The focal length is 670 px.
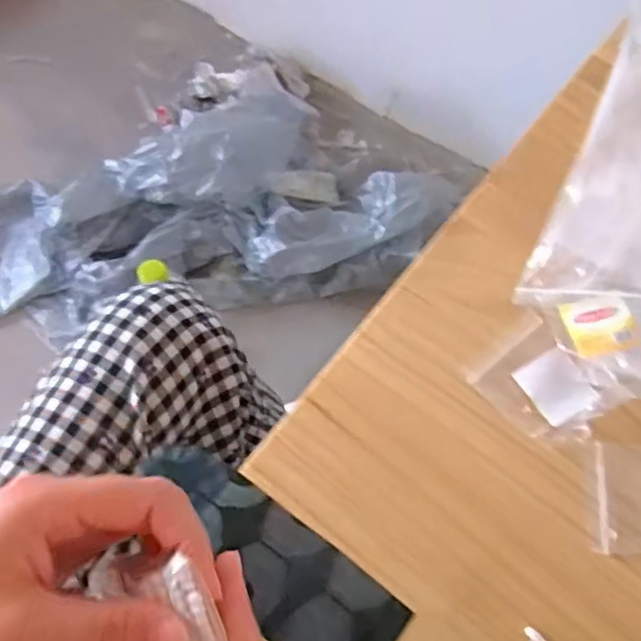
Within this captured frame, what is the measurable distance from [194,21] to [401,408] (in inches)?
41.47

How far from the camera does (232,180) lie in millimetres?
973

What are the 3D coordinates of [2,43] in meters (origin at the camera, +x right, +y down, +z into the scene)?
(-0.525, -0.450, 1.253)

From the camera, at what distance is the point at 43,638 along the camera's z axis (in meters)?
0.221

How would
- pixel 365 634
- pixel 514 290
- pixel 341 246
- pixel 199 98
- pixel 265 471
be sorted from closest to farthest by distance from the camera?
1. pixel 365 634
2. pixel 265 471
3. pixel 514 290
4. pixel 341 246
5. pixel 199 98

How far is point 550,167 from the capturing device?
45.8cm

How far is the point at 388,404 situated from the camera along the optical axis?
1.320 feet

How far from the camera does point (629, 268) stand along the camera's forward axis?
0.410 metres

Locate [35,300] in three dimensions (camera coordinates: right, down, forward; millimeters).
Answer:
(-415, -20, 1033)

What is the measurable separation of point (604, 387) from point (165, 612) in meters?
0.279

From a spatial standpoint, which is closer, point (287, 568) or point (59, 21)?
point (287, 568)

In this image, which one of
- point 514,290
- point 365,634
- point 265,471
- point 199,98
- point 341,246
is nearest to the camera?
point 365,634

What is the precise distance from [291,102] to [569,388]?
75.3 centimetres

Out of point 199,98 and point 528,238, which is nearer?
point 528,238

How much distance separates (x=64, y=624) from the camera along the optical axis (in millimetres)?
222

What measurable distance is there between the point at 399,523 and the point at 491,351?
122 mm

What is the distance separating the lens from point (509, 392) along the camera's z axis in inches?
15.66

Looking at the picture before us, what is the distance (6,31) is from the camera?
1255mm

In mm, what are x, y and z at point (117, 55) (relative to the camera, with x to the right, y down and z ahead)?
(-336, -433, 1243)

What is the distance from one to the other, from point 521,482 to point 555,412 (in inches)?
1.91

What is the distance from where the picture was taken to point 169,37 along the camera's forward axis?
49.31 inches

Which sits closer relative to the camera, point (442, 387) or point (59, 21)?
point (442, 387)

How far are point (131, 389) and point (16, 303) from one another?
2.323ft
